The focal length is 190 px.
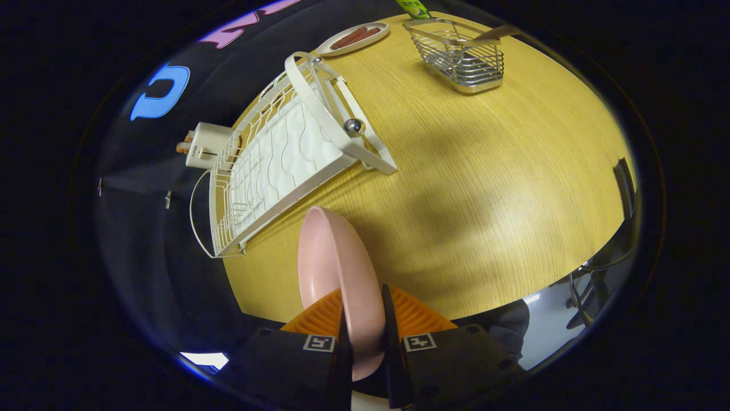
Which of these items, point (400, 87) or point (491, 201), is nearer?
point (491, 201)

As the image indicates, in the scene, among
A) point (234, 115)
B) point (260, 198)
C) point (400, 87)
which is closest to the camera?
point (400, 87)

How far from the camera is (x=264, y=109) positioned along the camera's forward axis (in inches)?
14.24

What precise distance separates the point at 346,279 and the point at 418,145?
0.161m

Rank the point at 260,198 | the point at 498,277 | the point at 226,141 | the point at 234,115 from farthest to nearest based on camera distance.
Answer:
the point at 234,115, the point at 226,141, the point at 260,198, the point at 498,277

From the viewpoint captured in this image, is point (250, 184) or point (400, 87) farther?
point (250, 184)

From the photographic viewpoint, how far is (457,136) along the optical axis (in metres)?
0.156

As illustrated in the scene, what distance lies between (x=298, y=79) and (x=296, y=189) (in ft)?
0.378

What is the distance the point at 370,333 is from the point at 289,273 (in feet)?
0.777

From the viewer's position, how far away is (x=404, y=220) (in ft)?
0.596

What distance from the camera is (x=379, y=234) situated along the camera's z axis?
0.635 ft

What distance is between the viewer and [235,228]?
0.369m

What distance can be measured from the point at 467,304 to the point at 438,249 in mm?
72

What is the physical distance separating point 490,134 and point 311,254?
25.7 cm

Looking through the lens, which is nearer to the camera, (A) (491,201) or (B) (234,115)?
(A) (491,201)

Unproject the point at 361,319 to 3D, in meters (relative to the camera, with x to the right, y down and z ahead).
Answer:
(-0.004, 0.061, 0.080)

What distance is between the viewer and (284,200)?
18.0 centimetres

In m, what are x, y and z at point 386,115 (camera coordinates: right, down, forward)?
(0.020, -0.138, 0.202)

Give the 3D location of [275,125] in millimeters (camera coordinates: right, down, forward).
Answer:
(-190, -202, 305)

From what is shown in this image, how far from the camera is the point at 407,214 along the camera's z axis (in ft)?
0.591

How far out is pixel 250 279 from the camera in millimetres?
350

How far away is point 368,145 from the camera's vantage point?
203mm

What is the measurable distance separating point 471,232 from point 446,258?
36 mm
